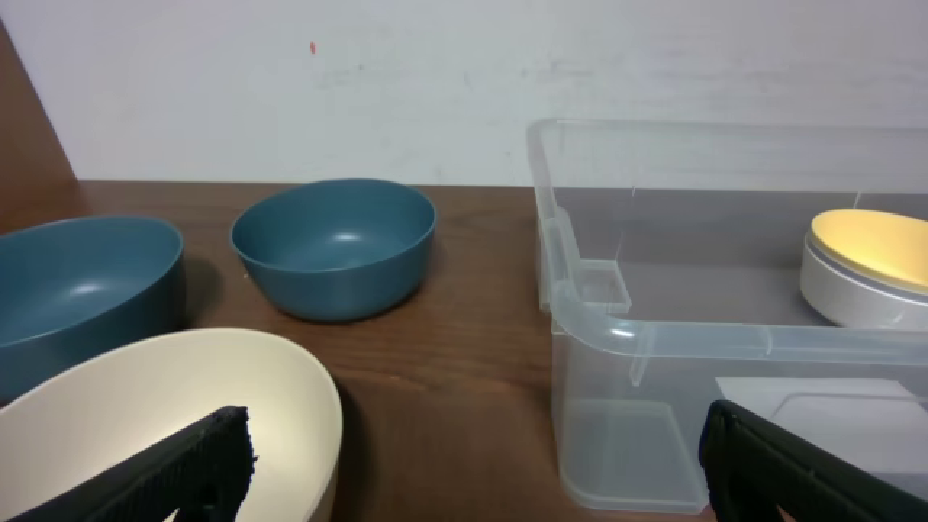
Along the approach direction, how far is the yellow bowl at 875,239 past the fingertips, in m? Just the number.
0.249

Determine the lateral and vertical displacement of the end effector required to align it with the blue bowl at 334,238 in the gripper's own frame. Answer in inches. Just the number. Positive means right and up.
(-5.2, -4.5)

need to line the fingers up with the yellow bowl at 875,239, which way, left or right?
right

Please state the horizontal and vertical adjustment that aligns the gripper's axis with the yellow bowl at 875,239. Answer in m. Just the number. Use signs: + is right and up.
(0.304, -0.065)

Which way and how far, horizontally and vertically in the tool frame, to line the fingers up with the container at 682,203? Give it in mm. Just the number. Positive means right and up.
(187, -62)

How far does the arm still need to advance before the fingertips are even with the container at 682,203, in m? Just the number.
0.318

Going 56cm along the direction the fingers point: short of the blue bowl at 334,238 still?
no

